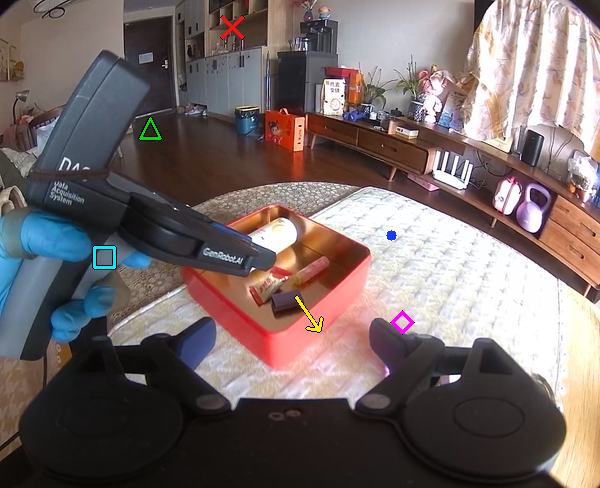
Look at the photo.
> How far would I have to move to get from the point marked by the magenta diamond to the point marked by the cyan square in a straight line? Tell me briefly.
Roughly 33.0 cm.
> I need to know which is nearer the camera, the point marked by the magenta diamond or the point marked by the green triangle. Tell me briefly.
The point marked by the magenta diamond is closer.
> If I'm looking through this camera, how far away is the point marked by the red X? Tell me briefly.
About 280.4 cm.
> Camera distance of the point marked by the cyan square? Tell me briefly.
The depth is 13.1 cm.
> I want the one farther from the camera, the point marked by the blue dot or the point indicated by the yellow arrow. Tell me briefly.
The point marked by the blue dot, I'd say.
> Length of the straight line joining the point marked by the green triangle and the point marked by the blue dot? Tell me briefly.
It comes to 415.9 cm.
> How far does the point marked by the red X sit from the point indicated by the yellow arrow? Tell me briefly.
roughly 416.4 cm
